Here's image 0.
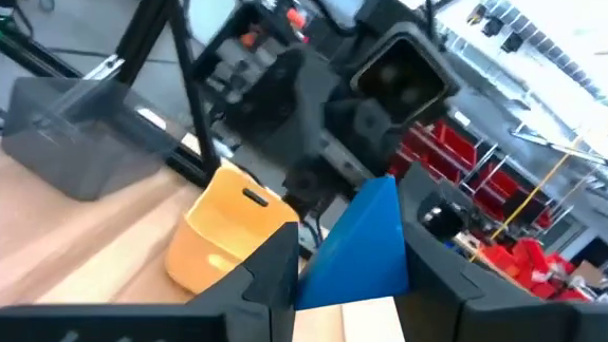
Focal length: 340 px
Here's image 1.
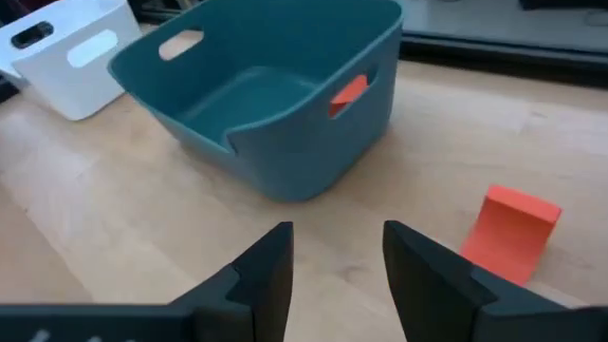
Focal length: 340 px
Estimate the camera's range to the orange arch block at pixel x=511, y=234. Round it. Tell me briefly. Estimated at 6 inches.
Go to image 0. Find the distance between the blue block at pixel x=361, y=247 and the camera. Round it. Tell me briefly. Approximately 3 inches.
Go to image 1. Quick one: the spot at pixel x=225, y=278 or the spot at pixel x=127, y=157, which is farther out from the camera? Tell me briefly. It would be the spot at pixel x=127, y=157.
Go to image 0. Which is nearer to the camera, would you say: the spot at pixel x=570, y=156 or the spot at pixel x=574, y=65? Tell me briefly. I'd say the spot at pixel x=574, y=65.
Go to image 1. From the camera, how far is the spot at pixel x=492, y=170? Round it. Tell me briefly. 8 inches, roughly.
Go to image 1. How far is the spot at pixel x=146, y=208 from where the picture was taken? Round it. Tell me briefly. I'd estimate 10 inches.
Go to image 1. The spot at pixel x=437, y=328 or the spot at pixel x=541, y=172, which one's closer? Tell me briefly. It looks like the spot at pixel x=437, y=328 is nearer.
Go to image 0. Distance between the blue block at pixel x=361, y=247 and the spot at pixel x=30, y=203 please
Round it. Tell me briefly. I get 15 inches.
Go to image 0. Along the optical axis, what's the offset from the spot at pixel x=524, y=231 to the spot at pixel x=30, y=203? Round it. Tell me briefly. Something like -114 inches.
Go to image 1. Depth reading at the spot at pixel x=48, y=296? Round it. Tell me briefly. Depth: 9 inches.
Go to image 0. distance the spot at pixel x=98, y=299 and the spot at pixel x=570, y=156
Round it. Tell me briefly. They're about 184 inches apart.
